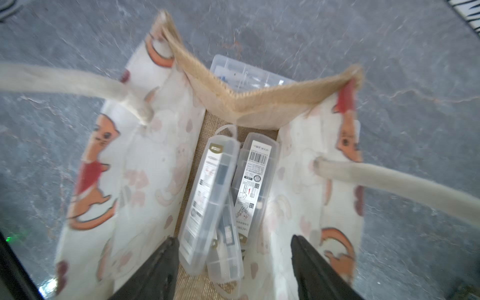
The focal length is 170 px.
Laterally, the canvas bag near (122,244) lies away from the gripper tips by 8.8 cm left.
The approach-axis offset between the TCP and the canvas bag near (122,244) is 2.2 cm.
